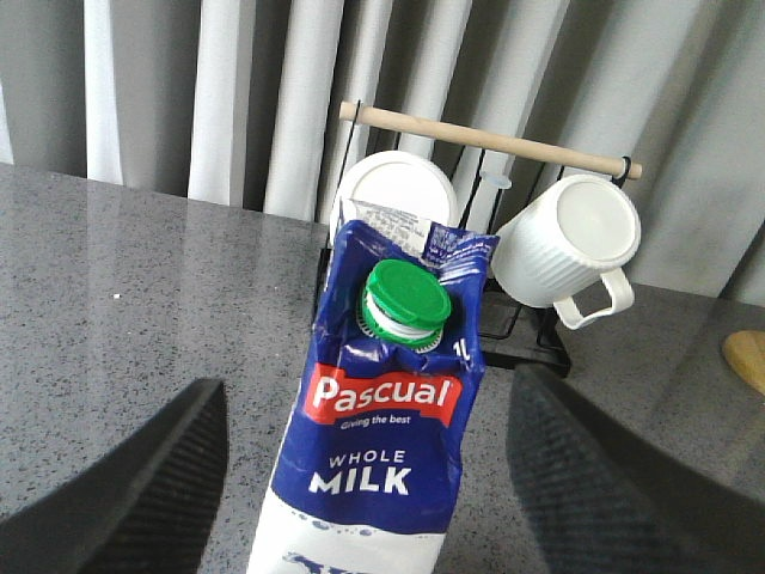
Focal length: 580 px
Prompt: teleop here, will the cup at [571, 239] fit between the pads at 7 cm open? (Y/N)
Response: N

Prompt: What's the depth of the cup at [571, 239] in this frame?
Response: 41.6 cm

